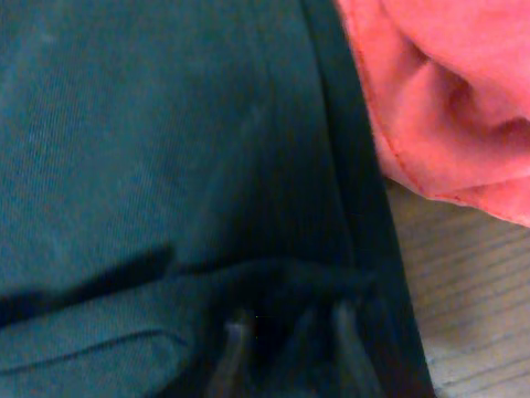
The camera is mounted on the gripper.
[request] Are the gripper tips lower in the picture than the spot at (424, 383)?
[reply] no
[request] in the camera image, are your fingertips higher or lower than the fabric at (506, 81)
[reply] lower
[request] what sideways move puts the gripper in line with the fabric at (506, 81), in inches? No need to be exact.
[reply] 2 in to the right
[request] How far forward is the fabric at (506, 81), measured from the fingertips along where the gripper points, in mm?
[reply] about 13 mm
